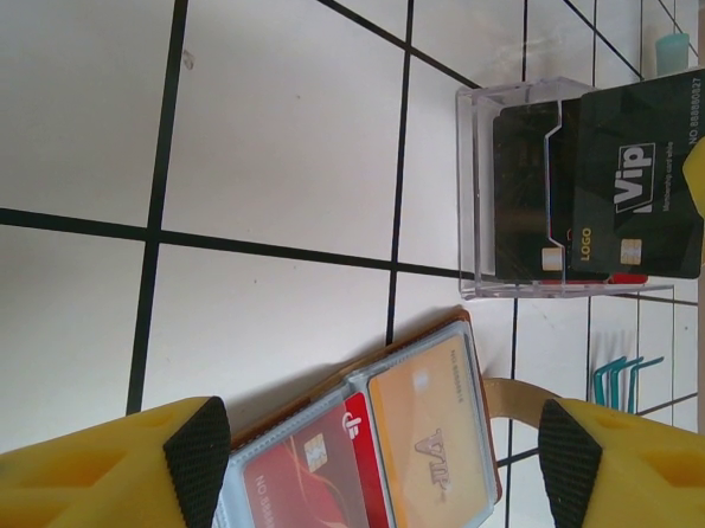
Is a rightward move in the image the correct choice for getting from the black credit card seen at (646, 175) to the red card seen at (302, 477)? No
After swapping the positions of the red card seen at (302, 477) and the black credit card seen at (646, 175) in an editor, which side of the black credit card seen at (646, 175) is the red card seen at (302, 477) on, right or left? Right
